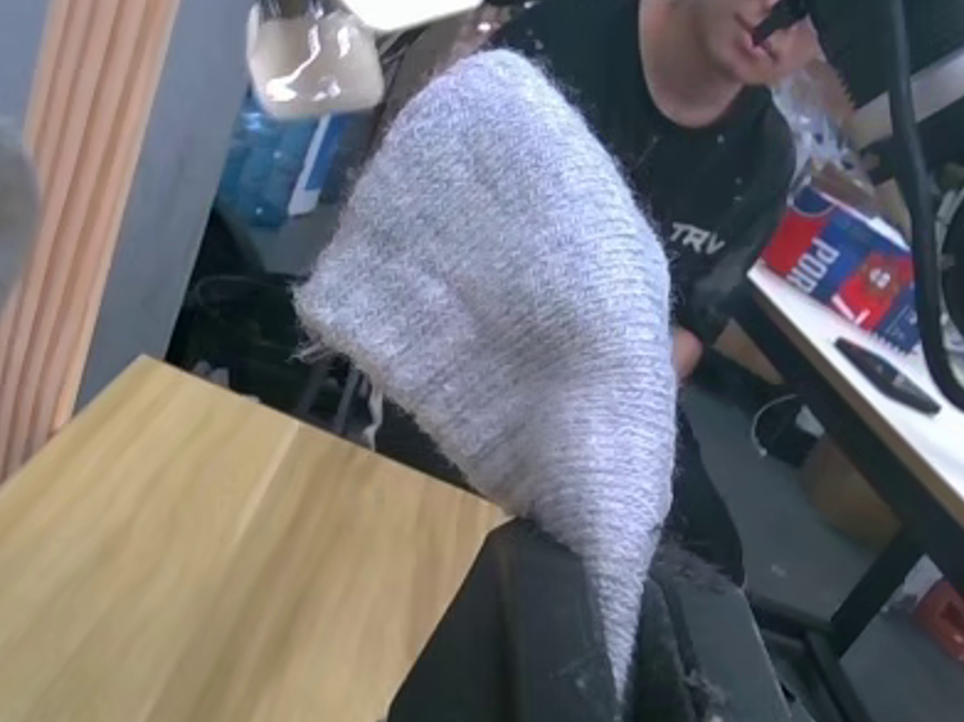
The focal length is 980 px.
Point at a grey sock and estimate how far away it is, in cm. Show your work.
Pixel: (491, 282)
Opposite edges: (447, 453), (664, 263)
Apparent span = √((664 − 447)² + (453 − 263)²) = 288 px
Actual span ≈ 2.6 cm
Distance = focal length × actual span ÷ apparent span = 980 × 2.6 ÷ 288 = 8.8 cm
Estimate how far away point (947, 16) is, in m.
0.260
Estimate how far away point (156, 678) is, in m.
0.412
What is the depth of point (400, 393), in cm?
9.1
